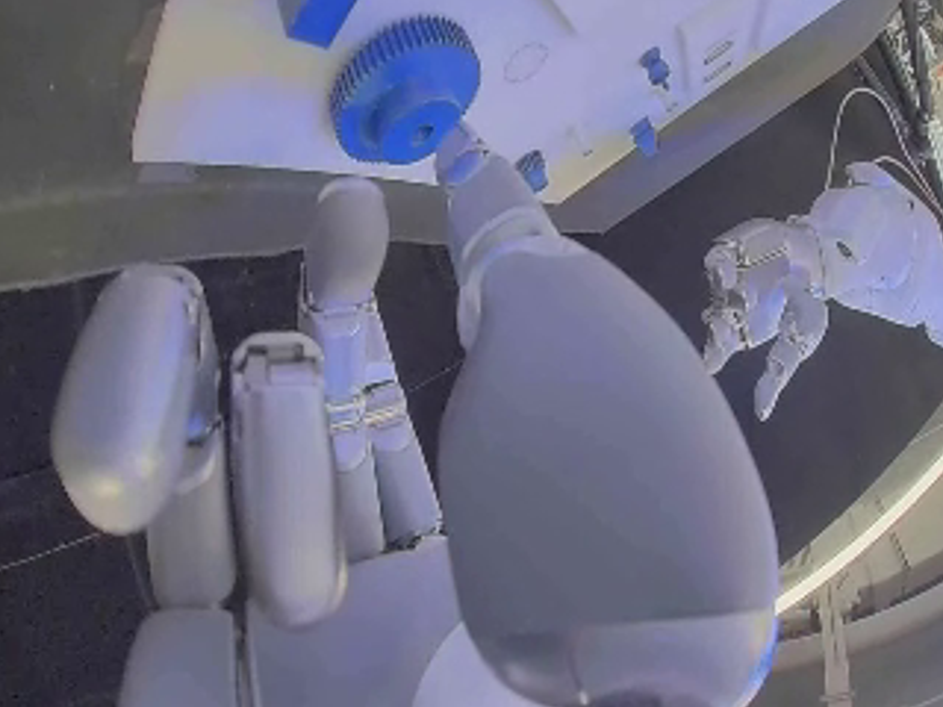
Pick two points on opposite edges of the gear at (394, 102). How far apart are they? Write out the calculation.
Actual size ≈ 5.5 cm
Edges: (351, 156), (456, 25)
Apparent size = √((456 − 351)² + (156 − 25)²) = 168 px
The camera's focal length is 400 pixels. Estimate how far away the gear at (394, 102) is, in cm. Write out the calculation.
Distance = focal length × actual size / apparent size = 400 × 5.5 / 168 = 13.1 cm
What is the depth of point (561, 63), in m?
0.18
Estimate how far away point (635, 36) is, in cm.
18.4
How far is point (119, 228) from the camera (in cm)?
13.4
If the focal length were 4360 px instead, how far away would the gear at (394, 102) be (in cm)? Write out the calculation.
Distance = focal length × actual size / apparent size = 4360 × 5.5 / 168 = 142.7 cm
